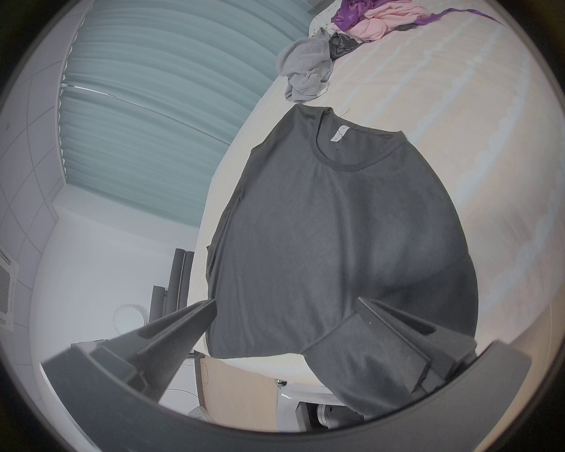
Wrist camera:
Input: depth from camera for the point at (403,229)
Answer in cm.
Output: 11.2
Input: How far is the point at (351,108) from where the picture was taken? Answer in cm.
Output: 19.8
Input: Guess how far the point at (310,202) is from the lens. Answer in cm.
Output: 21.4
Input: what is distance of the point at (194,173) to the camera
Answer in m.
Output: 1.692
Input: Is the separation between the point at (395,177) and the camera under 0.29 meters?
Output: yes
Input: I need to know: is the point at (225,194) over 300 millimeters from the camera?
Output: yes
